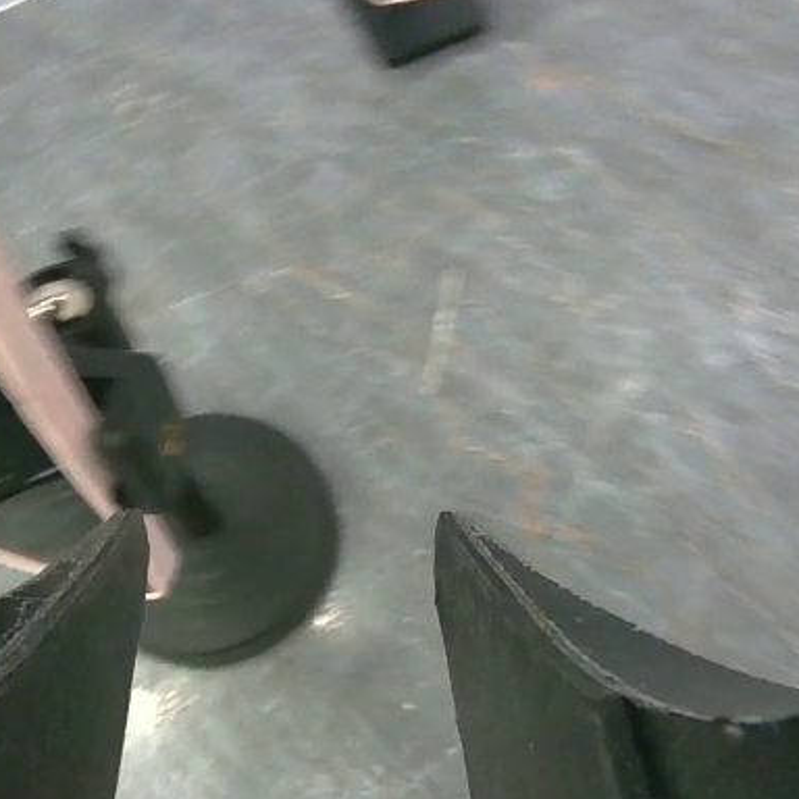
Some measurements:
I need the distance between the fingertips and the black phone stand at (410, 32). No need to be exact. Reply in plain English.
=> Right now, the black phone stand at (410, 32) is 407 mm from the gripper tips.
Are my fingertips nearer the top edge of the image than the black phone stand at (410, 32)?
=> No.
